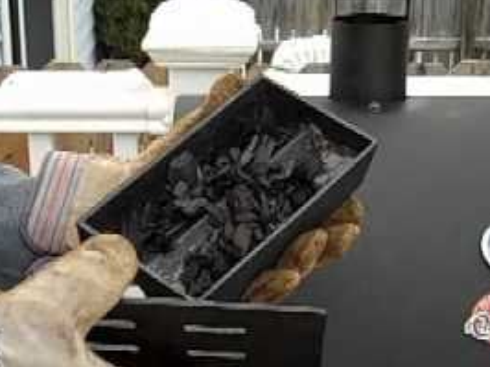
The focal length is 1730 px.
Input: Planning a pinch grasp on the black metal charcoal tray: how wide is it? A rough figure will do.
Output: 0.1 metres.
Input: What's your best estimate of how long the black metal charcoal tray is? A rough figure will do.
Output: 0.2 metres.
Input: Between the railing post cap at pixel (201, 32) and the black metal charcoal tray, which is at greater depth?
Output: The railing post cap.
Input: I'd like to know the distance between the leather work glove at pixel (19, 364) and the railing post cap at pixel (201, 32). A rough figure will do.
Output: 0.7 metres.
